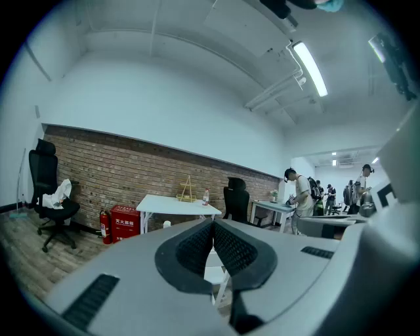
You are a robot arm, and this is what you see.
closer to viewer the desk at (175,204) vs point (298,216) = The desk at (175,204).
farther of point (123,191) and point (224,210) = Point (224,210).
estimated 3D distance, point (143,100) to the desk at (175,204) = 145 cm.
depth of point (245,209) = 117 cm.
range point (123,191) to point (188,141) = 112 cm.
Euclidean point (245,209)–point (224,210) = 62 cm.
